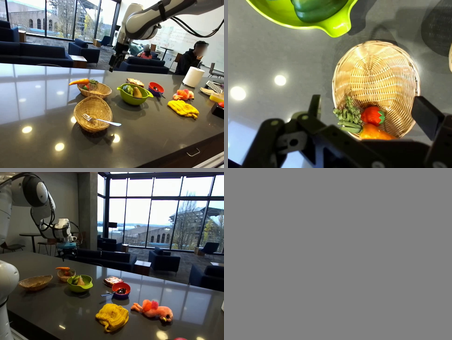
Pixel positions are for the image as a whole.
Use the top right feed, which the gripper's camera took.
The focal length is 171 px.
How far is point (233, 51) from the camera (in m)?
0.364
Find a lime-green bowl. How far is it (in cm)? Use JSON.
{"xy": [336, 27], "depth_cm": 25.0}
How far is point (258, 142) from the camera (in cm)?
9.0
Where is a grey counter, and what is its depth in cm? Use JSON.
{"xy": [256, 58], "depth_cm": 36.7}
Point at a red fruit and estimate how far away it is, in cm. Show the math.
Pixel: (371, 116)
Endpoints: (363, 111), (384, 119)
Span in the image = sqrt((384 - 363)^2 + (119 - 111)^2) = 22 px
Actual span: about 4.7 cm
Distance = focal length * actual span / span in the image = 171 * 4.7 / 22 = 36.5 cm
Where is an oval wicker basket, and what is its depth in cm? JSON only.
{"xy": [373, 70], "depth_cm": 35.1}
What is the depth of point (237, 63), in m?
0.377
